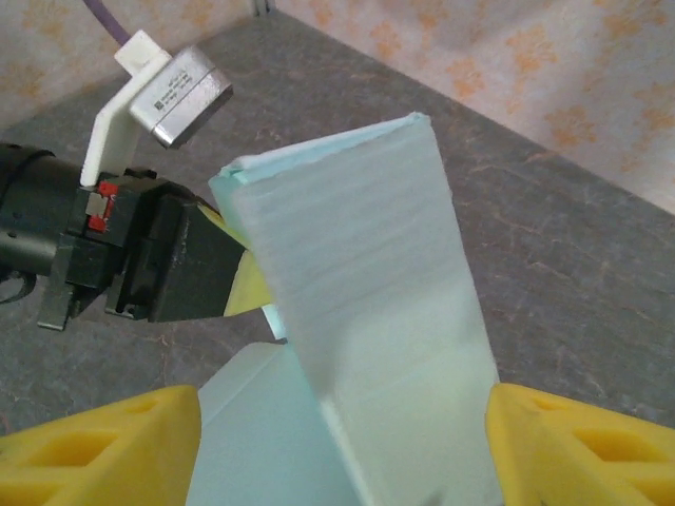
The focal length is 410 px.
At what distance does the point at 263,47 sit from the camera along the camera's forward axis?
25.99 inches

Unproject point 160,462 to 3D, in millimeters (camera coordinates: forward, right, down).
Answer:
(75, -33, 39)

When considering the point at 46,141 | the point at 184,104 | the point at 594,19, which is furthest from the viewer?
the point at 46,141

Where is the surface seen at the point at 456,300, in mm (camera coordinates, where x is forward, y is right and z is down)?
(97, 27, 12)

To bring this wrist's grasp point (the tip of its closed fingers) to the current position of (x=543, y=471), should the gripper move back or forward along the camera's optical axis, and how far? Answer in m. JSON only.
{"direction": "back", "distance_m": 0.024}

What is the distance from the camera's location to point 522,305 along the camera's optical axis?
1.216 ft

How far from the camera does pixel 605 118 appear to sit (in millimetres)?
422

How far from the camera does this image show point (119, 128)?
18.2cm

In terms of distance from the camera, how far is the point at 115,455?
2.46 inches

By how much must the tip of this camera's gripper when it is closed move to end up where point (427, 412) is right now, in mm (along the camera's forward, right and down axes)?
(7, 21, 5)

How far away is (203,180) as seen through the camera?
0.487 metres

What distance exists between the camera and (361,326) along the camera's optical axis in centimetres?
9.0

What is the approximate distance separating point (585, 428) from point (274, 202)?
0.068 m

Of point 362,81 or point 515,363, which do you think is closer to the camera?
point 515,363

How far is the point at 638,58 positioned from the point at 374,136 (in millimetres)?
418

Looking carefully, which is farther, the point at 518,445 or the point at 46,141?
the point at 46,141

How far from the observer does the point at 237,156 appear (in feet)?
1.666

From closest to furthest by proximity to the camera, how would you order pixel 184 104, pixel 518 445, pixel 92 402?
pixel 518 445 < pixel 184 104 < pixel 92 402

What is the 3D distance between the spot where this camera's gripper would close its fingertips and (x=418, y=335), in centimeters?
2.3

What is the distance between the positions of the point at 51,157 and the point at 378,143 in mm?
185

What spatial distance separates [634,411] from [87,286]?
1.233ft

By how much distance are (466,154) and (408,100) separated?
0.126m

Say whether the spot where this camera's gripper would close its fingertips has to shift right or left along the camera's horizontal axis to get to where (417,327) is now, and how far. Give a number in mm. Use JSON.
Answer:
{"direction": "right", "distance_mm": 17}

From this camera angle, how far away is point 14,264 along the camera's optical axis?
0.182m

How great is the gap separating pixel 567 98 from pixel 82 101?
647 mm

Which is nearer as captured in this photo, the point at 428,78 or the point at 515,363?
the point at 515,363

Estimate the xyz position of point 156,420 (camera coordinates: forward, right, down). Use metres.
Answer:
(0.074, -0.034, 0.031)
